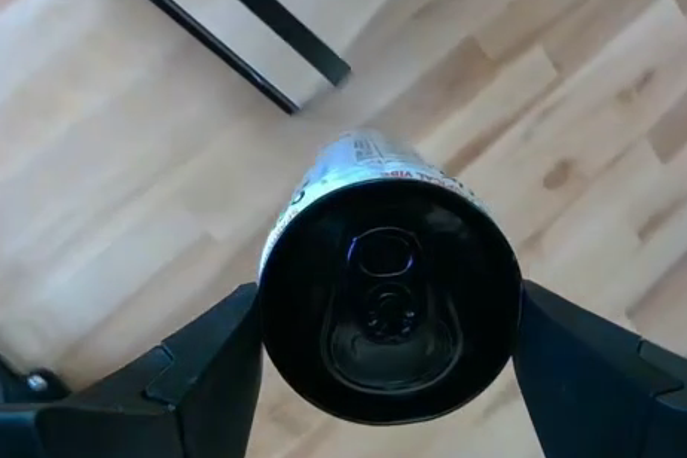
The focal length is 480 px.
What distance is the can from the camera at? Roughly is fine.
about 10cm
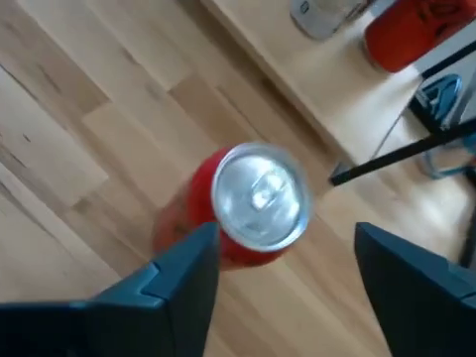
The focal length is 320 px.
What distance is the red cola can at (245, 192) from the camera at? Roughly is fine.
about 16cm
